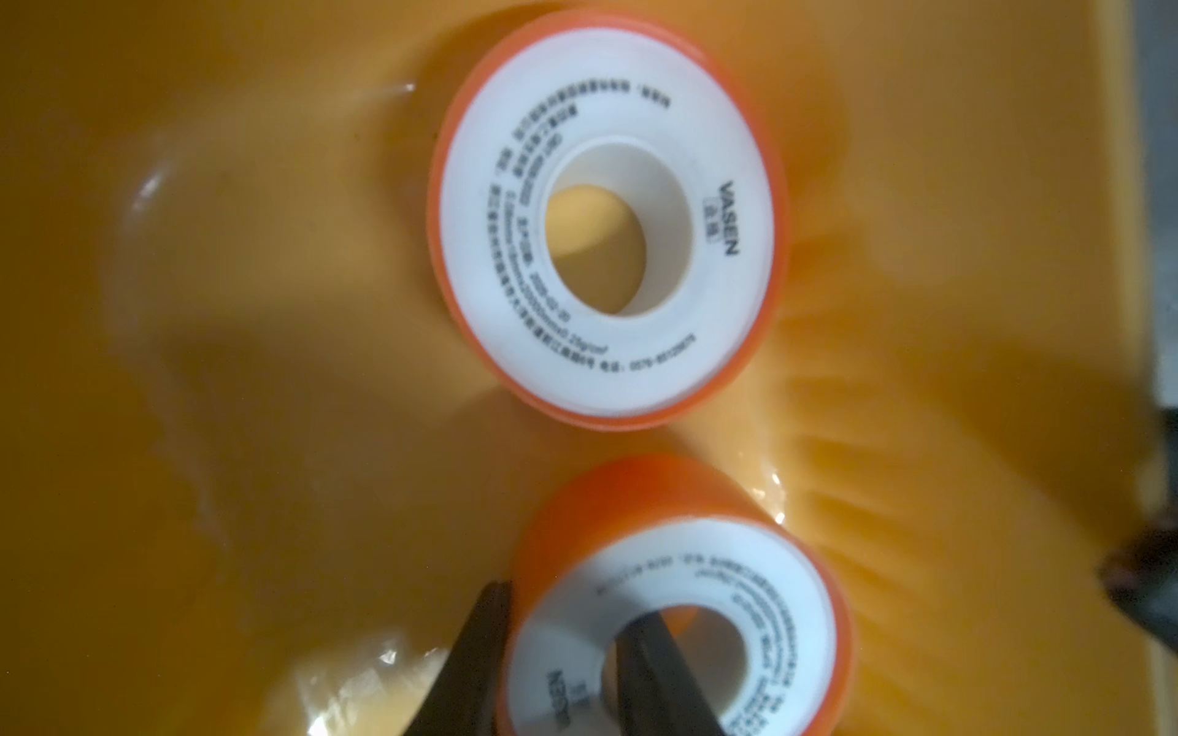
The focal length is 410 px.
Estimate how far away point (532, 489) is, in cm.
10.1
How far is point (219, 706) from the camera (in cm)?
8.2
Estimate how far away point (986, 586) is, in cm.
7.8
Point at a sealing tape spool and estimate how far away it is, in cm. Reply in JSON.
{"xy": [595, 100], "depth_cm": 7.4}
